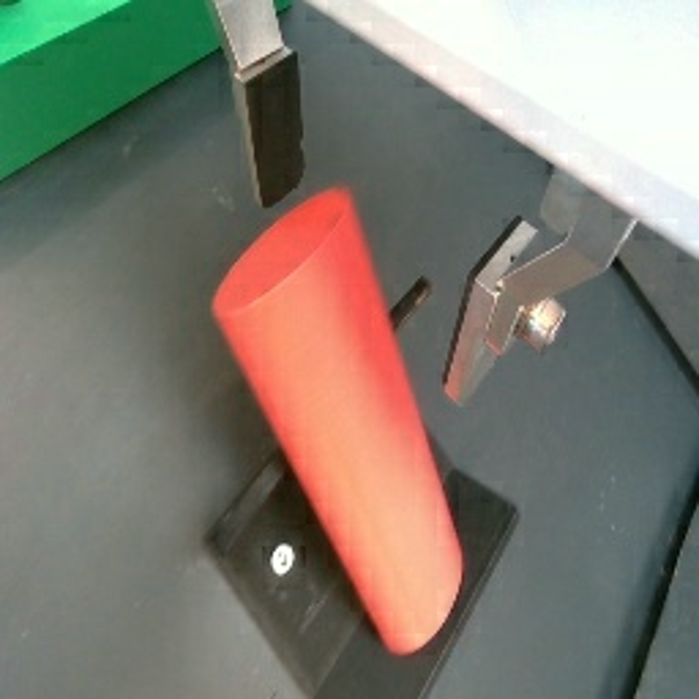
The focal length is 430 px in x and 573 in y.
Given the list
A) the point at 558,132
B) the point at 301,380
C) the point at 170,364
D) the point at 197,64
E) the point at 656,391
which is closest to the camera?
the point at 558,132

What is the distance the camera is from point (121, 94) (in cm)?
23.1

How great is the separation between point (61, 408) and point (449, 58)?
0.205 meters

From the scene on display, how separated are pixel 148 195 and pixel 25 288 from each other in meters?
0.069

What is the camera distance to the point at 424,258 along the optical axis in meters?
0.284

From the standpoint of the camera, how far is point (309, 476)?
5.81 inches

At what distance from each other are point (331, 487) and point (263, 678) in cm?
10.3

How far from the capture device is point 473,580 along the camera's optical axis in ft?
0.681

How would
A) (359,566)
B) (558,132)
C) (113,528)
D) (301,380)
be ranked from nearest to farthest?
(558,132), (301,380), (359,566), (113,528)

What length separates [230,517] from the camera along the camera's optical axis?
149 mm

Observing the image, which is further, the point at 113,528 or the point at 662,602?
the point at 662,602

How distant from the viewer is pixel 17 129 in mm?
199

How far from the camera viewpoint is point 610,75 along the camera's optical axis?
0.061 metres

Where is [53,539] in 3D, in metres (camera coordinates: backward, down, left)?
(-0.187, 0.063, 0.128)

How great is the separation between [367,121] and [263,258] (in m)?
0.193

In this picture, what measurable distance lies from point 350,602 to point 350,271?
0.142 metres

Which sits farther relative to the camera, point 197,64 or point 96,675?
point 197,64

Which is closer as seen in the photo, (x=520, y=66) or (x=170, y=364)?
(x=520, y=66)

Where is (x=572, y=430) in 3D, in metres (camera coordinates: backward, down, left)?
(-0.293, 0.042, -0.159)

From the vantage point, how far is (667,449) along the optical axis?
31.8 cm

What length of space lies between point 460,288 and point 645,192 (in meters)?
0.231

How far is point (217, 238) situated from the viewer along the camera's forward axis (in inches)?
9.48

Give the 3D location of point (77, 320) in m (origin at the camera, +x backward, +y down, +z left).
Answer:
(-0.209, -0.011, 0.130)
